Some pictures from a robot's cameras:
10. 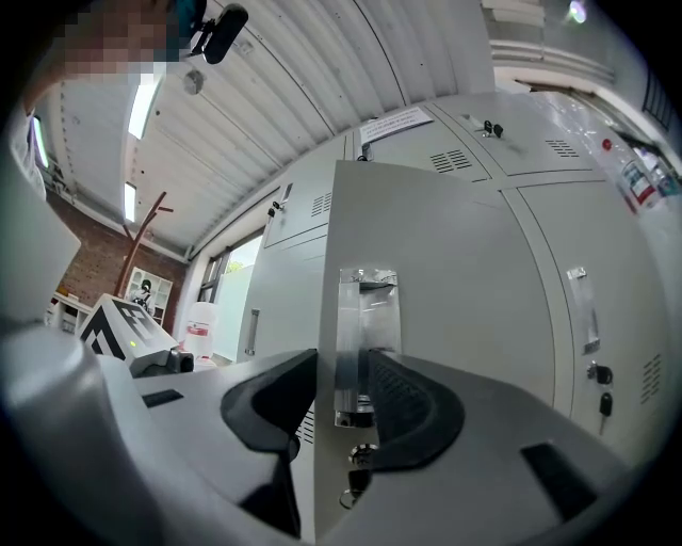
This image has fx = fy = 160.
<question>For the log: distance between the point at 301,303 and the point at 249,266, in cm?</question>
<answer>217.5 cm</answer>
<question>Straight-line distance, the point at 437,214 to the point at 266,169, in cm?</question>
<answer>213.5 cm</answer>
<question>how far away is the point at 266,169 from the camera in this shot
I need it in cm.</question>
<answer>162.7 cm</answer>
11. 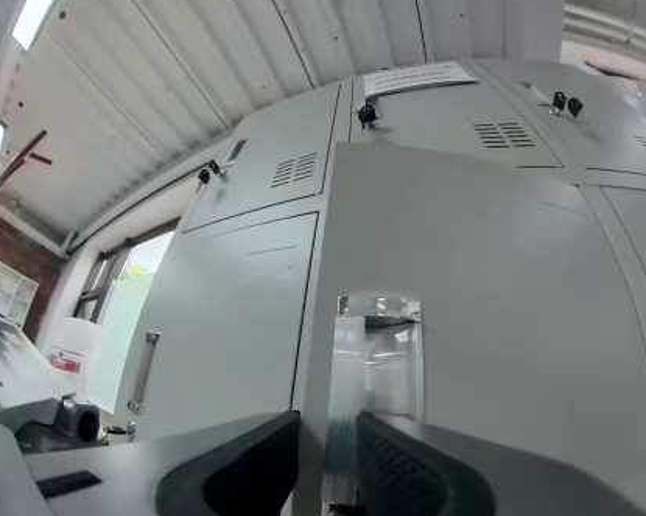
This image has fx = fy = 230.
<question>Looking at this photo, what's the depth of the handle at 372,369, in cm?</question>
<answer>10.5 cm</answer>
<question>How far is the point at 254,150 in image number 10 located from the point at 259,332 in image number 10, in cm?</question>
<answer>196.9 cm</answer>
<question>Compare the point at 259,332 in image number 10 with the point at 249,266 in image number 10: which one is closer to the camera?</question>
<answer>the point at 259,332 in image number 10</answer>
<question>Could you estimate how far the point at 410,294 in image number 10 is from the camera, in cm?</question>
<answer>11.8 cm</answer>
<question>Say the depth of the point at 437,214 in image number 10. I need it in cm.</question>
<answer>13.8 cm</answer>
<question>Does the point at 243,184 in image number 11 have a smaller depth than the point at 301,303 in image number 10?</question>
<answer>no</answer>
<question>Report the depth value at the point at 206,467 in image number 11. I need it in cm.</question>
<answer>4.5 cm</answer>
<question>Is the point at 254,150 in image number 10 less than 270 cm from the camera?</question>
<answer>yes</answer>
